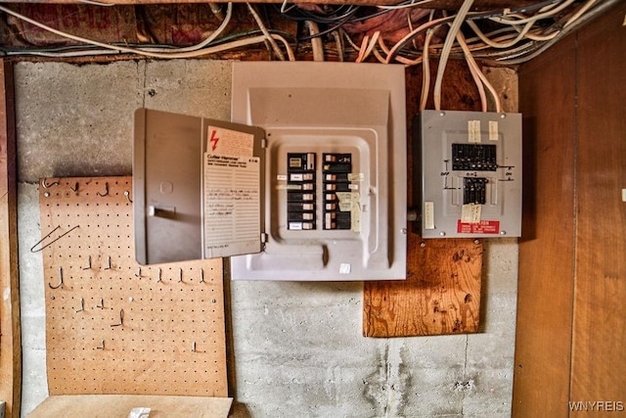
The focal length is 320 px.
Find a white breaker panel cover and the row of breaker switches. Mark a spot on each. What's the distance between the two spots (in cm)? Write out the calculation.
White breaker panel cover: at (282, 175), depth ≈ 78.7 cm
Row of breaker switches: at (308, 190), depth ≈ 78.8 cm
Gap in the image plane ≈ 7.4 cm
Depth gap = 78.8 - 78.7 = 0.1 cm
Straight-line distance = sqrt(gap in the image plane^2 + depth gap^2) = sqrt(7.4^2 + 0.1^2) = 7.4 cm
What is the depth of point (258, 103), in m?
0.786
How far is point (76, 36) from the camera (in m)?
0.893
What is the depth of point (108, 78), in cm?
92.9
